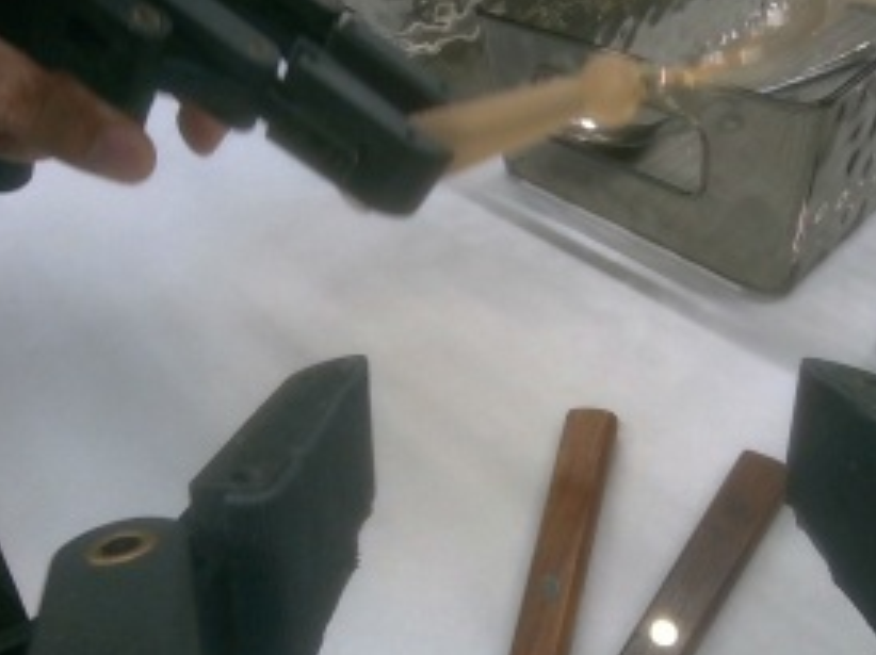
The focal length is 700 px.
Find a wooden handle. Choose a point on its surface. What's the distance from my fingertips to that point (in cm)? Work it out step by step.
Where the fingertips would meet: at (572, 395), depth ≈ 11.2 cm
Wooden handle: at (545, 634), depth ≈ 16.8 cm
Ahead = object depth - fingertip depth = 16.8 - 11.2 = 5.6 cm
Right of the fingertips ≈ -0.2 cm
Down from the fingertips ≈ 6.1 cm
Total distance = √(ahead² + right² + down²) = √(5.6² + (-0.2)² + 6.1²) = 8.3 cm
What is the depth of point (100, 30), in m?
0.132
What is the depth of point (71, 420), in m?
0.256
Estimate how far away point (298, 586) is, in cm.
7.1
